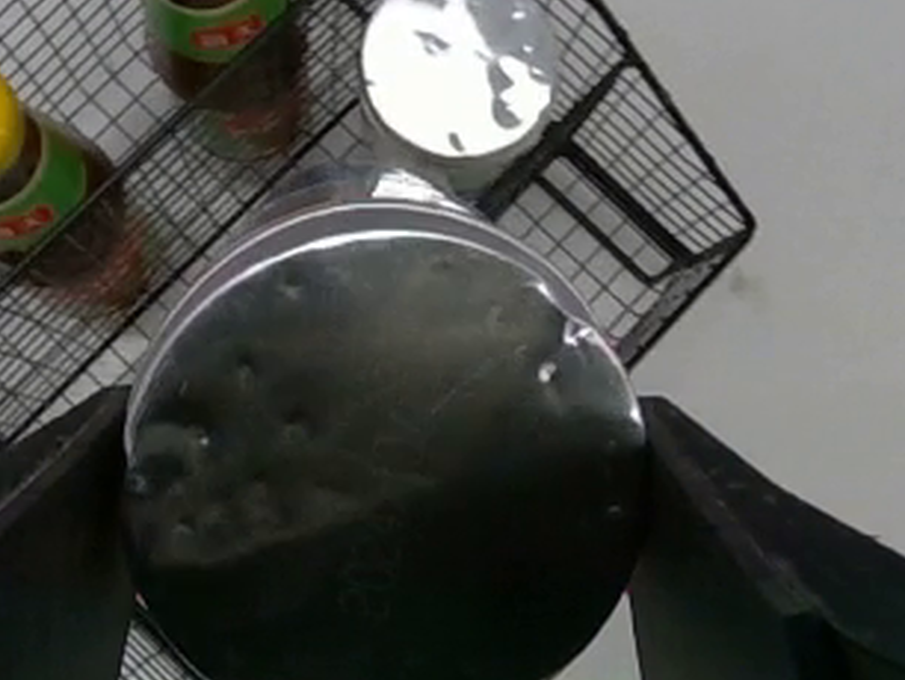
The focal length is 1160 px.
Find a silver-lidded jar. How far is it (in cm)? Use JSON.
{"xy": [459, 48], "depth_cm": 32.7}
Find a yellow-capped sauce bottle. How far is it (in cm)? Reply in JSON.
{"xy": [7, 172], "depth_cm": 28.7}
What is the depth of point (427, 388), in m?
0.121
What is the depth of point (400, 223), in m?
0.121
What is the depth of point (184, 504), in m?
0.121
